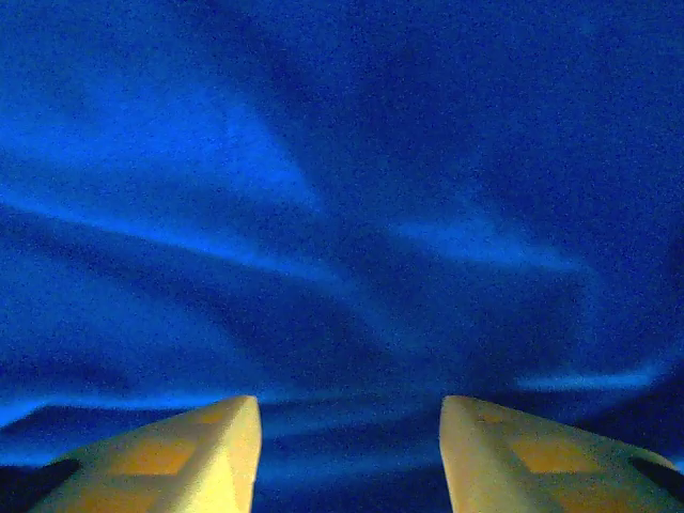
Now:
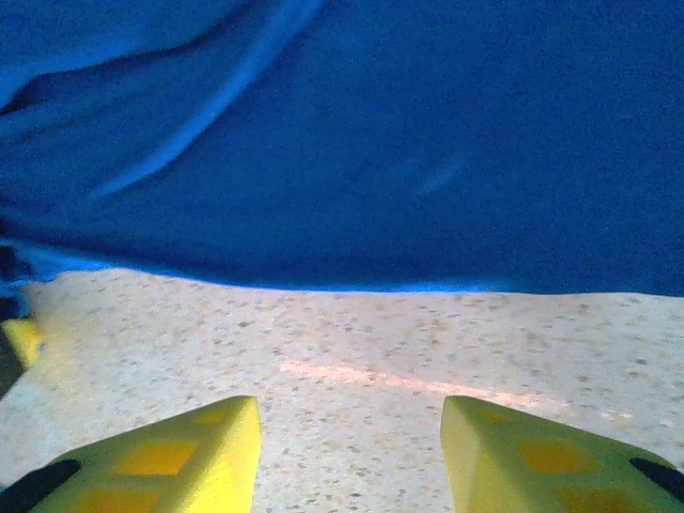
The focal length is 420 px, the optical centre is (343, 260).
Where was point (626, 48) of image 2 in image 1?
out of view
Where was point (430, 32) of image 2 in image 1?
out of view
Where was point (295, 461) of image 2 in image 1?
out of view
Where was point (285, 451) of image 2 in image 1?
out of view
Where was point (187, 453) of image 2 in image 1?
on the gripper
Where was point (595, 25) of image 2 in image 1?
out of view
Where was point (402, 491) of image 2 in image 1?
out of view
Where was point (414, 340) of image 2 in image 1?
out of view
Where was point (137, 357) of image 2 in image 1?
out of view
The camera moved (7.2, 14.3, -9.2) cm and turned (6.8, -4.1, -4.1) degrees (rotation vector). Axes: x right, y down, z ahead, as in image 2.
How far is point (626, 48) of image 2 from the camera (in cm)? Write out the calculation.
Same point in image 1: out of view, so can't triangulate
Depth ~ 13.8 cm
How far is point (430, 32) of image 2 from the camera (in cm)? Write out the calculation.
Same point in image 1: out of view, so can't triangulate
Depth ~ 16.0 cm
